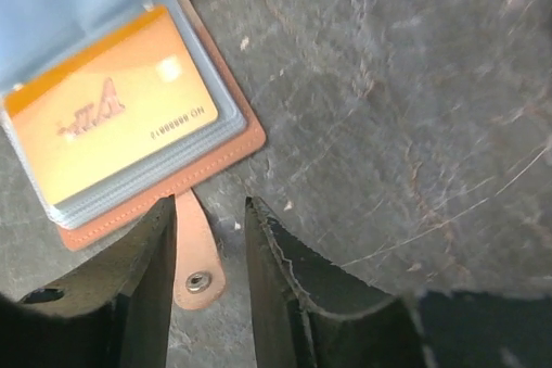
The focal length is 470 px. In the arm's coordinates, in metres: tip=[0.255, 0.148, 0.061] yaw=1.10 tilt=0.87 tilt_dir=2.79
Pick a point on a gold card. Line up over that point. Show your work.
Gold card: at (119, 102)
Where the gripper would land: (229, 188)
Error right in the image ≈ -0.045 m
Error up in the image ≈ 0.037 m
Image right, in the arm's axes = (cos(yaw), sin(yaw)) = (cos(1.10), sin(1.10)) = (0.454, 0.891)
Image up, in the arm's axes = (-sin(yaw), cos(yaw)) = (-0.891, 0.454)
Move = error right × image right + error up × image up = -0.045 × (0.454, 0.891) + 0.037 × (-0.891, 0.454) = (-0.053, -0.023) m
New position = tip + move = (0.255, 0.148) + (-0.053, -0.023) = (0.202, 0.125) m
Length of the move = √((-0.053)² + (-0.023)²) = 0.058 m
Lined up before moving (within 0.02 m)? 0.058 ≥ 0.02, so no
